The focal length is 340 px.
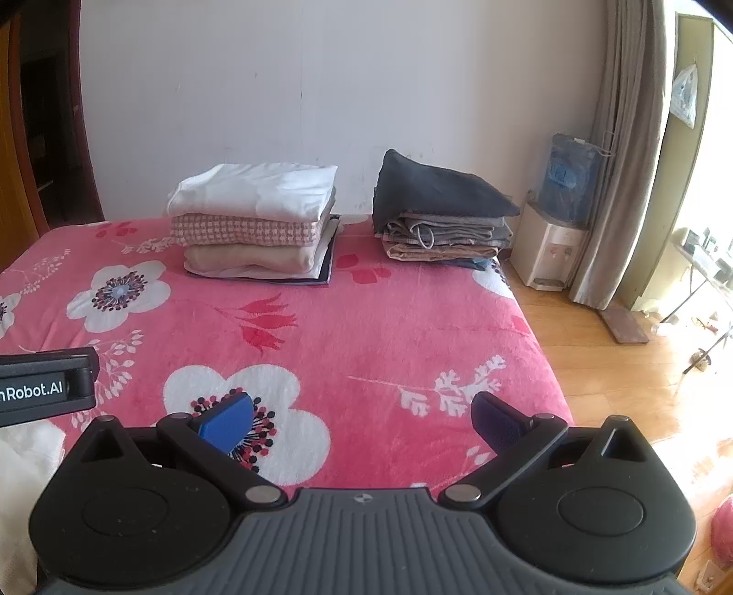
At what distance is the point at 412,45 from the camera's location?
40.10 inches

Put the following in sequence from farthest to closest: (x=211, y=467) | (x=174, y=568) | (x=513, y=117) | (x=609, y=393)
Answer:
1. (x=513, y=117)
2. (x=609, y=393)
3. (x=211, y=467)
4. (x=174, y=568)

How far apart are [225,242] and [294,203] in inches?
5.82

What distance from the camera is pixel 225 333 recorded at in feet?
1.62

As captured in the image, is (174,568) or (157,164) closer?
(174,568)

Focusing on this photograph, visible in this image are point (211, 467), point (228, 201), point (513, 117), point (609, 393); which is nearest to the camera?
point (211, 467)

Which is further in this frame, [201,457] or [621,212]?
[621,212]

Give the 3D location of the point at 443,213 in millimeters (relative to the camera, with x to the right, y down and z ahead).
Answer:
(138, -176, 565)

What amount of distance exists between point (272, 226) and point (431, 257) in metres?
0.30

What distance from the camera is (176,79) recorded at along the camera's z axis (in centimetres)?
104.3

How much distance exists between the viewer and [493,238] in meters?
0.60

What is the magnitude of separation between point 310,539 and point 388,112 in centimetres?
145.3

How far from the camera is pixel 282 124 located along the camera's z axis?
1.23m

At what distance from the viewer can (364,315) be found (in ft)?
1.78

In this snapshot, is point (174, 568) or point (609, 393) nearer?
point (174, 568)

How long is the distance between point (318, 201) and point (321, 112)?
94.2cm

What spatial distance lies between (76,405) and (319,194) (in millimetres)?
533

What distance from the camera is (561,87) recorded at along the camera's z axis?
3.497 feet

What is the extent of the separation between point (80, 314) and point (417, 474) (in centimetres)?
64.2

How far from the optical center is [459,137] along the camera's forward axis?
127.7 cm

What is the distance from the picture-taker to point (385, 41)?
1.01m

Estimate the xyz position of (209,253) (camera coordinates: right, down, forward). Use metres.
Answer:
(-0.276, -0.110, 0.560)

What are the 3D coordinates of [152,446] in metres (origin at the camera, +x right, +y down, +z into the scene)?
(-0.057, 0.036, 0.075)
